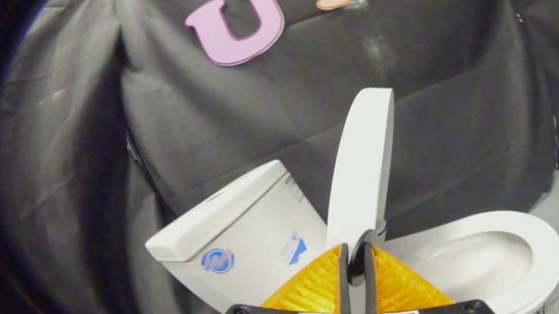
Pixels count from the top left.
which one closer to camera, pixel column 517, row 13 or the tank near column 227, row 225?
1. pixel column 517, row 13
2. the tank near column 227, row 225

2

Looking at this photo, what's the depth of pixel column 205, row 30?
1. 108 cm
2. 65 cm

2

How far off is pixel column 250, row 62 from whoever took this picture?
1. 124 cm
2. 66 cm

2

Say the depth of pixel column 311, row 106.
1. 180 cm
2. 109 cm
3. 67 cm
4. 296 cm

3

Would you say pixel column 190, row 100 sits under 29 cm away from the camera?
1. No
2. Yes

1

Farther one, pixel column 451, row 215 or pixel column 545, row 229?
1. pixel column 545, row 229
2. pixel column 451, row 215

2

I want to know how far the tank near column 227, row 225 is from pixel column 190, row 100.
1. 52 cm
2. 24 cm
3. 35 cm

1

